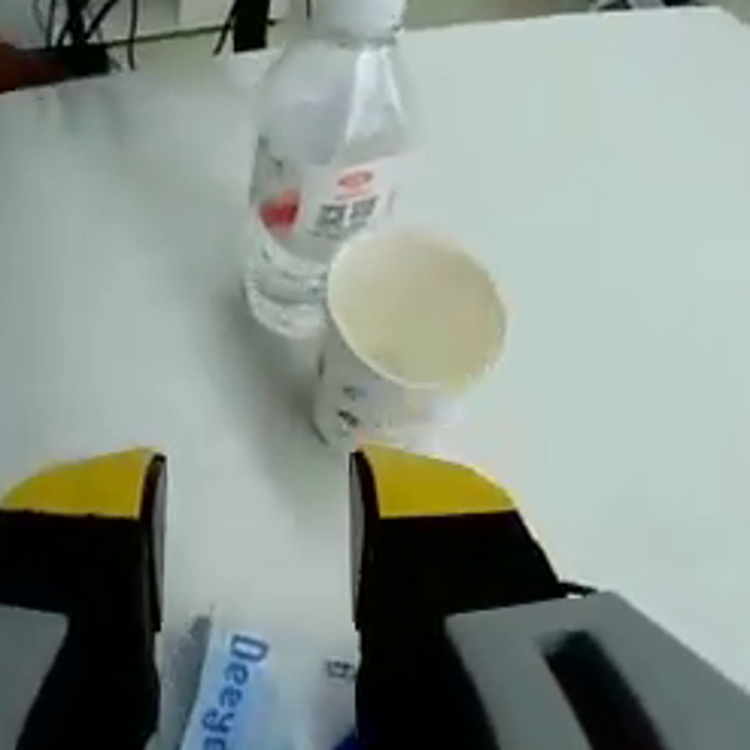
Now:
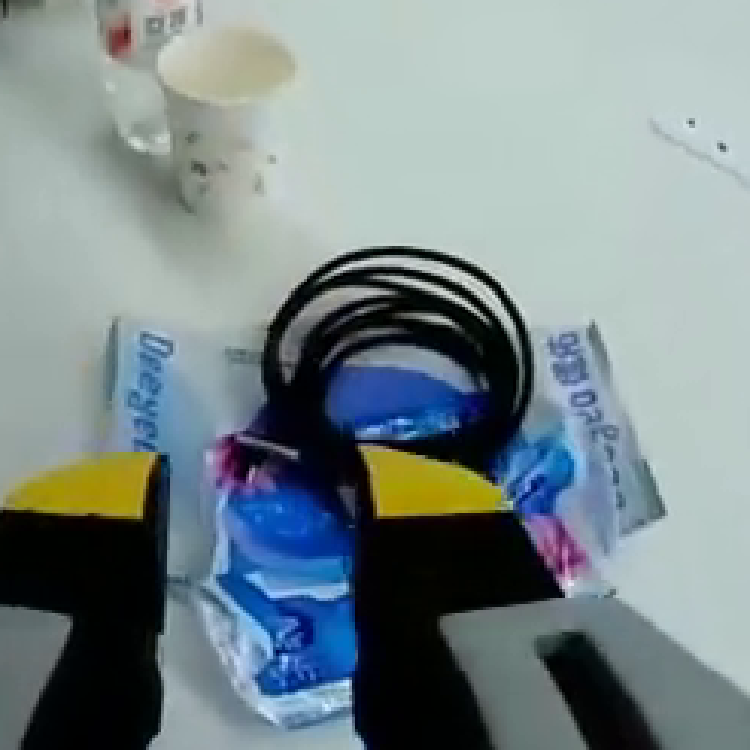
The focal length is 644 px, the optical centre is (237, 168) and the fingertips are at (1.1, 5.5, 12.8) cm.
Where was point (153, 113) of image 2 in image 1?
[299, 291]
